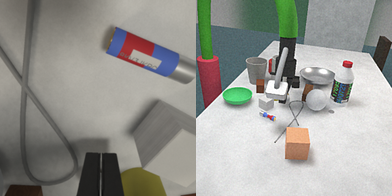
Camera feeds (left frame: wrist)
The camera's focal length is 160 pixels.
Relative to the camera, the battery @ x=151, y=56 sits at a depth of 80mm.
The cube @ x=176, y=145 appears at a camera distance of 82mm.
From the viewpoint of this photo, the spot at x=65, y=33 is 89mm away.
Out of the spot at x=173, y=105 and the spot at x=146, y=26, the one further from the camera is the spot at x=173, y=105.
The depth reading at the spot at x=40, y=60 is 97mm.
